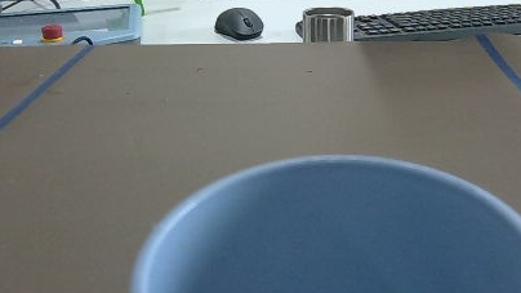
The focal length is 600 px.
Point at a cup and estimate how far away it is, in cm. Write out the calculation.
Position in the image: (323, 22)
Opposite edges: (302, 25), (352, 25)
Apparent size = 352 - 302 = 50 px
True size ≈ 5.5 cm
Distance from the camera = focal length × true size / apparent size = 600 × 5.5 / 50 = 66.0 cm
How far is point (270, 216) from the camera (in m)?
0.151
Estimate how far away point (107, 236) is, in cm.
29.9
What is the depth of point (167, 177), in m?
0.356
